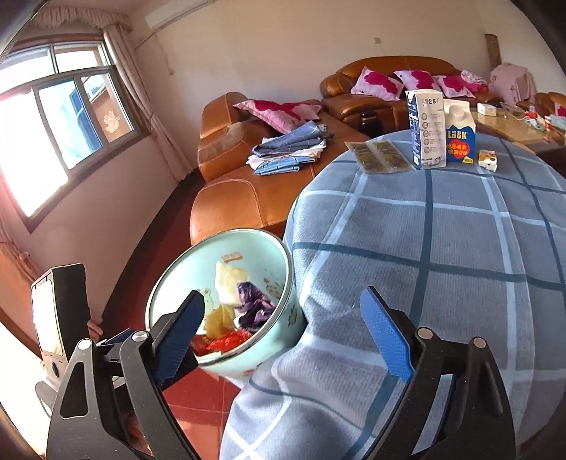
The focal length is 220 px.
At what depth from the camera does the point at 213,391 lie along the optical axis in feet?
2.144

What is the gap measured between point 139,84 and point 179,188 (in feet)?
4.629

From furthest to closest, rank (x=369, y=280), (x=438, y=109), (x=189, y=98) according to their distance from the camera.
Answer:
(x=189, y=98), (x=438, y=109), (x=369, y=280)

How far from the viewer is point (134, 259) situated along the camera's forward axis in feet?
4.960

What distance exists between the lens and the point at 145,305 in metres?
1.151

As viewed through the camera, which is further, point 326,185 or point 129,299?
point 129,299

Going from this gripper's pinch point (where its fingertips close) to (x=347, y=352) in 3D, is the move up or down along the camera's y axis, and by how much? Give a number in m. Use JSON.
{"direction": "down", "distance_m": 0.053}

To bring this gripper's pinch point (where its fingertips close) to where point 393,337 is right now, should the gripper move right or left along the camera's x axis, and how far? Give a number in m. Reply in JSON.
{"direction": "right", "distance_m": 0.046}

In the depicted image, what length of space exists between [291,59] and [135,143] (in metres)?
1.947

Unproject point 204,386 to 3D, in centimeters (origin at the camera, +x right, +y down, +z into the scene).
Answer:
(-30.4, 61.8, 67.8)

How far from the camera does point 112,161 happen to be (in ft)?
4.702

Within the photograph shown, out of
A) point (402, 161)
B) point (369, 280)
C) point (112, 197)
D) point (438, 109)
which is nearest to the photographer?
point (369, 280)

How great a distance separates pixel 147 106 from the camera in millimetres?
1836

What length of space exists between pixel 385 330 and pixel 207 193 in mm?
1087

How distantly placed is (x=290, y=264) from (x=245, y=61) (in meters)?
2.638

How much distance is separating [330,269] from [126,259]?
179.3 centimetres

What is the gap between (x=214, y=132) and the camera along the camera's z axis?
1281 mm

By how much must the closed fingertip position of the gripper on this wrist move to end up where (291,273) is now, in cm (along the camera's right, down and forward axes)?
(1.1, 0.8, 10.3)

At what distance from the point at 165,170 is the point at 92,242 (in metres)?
1.372

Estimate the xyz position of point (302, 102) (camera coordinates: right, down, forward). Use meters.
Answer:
(0.244, -1.383, 2.030)

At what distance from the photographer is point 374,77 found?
162.2 cm

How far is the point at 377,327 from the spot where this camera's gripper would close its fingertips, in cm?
6.1

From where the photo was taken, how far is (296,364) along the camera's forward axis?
0.508 feet

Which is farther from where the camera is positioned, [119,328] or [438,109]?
[119,328]

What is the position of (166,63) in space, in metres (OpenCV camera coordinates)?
(-1.379, -2.042, 1.776)

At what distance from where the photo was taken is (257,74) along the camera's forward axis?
203.1 cm

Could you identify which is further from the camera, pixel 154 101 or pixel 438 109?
pixel 154 101
